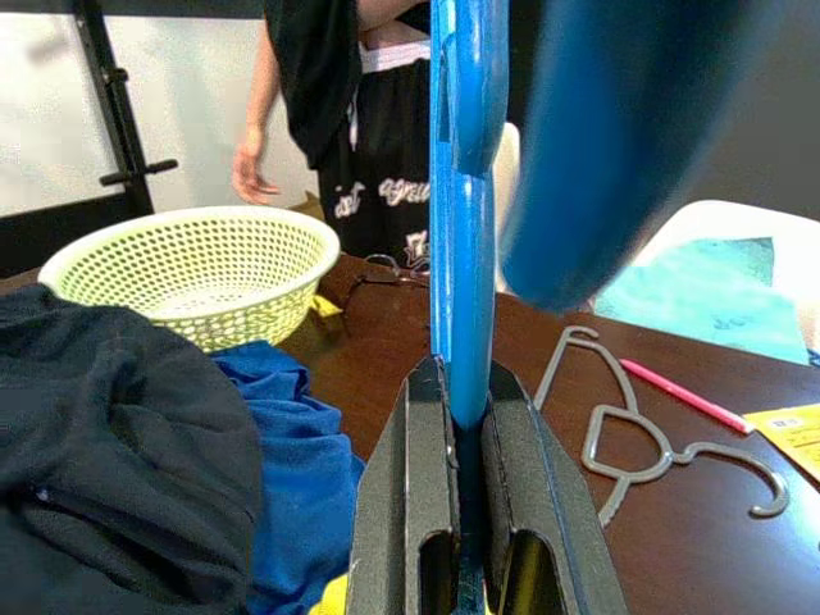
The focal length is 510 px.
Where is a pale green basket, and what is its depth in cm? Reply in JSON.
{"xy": [226, 276], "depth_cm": 67.0}
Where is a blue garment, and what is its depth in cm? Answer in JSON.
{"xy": [311, 470], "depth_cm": 32.4}
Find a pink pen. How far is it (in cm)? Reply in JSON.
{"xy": [730, 419], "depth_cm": 41.9}
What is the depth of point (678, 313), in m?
0.679
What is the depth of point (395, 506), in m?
0.069
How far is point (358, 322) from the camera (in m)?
0.575
